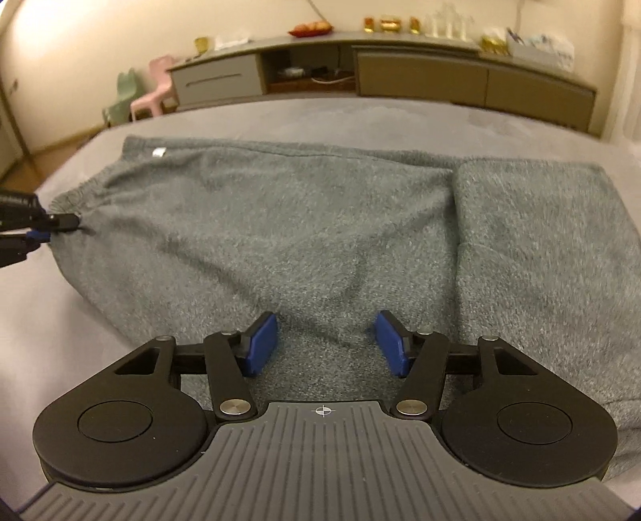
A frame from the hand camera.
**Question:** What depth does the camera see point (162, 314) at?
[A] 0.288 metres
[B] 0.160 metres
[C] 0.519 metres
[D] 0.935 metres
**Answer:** [B]

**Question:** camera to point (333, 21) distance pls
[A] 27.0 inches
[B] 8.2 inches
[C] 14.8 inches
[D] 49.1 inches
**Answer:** [D]

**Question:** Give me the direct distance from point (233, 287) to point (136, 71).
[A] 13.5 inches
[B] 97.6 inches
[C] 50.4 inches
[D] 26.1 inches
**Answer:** [B]

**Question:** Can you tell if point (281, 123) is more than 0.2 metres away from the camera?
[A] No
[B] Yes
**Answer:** [B]

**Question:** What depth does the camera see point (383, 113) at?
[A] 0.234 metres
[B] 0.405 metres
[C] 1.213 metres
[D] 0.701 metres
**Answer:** [B]

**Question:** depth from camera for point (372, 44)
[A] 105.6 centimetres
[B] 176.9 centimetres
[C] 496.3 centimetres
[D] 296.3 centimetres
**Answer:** [A]

